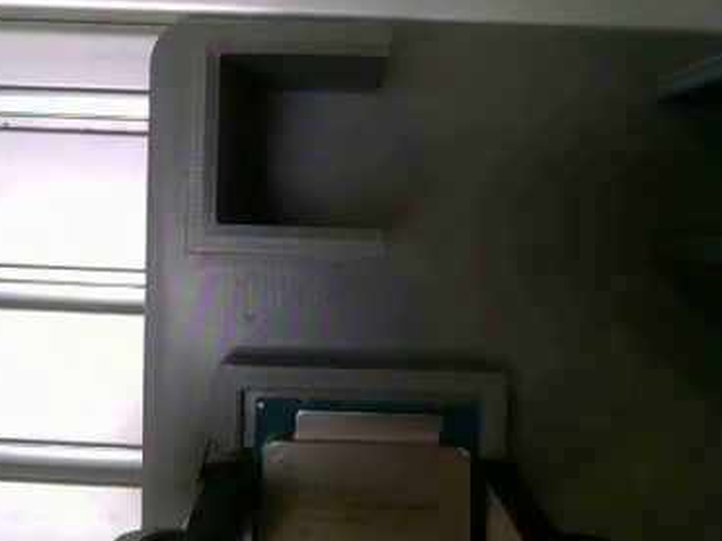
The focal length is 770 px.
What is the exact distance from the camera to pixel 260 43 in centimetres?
12.5

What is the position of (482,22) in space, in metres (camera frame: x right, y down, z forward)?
(0.026, -0.053, 0.167)

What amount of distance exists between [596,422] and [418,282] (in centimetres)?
4.9

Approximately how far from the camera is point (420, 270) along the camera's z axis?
16.6 centimetres

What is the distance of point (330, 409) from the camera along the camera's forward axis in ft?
0.521

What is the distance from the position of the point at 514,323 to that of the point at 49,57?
116 millimetres

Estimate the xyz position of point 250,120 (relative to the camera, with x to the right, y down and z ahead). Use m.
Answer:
(-0.023, -0.031, 0.156)

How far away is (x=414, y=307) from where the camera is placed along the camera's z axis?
0.545 ft

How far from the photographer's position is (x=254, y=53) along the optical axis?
0.125 meters

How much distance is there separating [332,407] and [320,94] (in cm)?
6.5

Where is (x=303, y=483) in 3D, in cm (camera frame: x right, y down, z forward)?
(-1.2, 4.3, 15.5)

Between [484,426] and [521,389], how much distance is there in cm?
1.2

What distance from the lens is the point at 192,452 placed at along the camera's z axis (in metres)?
0.164

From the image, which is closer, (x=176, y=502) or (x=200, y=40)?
(x=200, y=40)

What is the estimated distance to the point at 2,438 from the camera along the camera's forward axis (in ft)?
0.558

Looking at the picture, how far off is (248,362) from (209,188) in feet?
0.160

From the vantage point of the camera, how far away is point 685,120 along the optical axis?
167mm

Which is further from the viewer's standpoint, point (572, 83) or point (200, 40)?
point (572, 83)

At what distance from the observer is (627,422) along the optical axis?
0.171 metres

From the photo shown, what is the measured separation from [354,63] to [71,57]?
0.071m
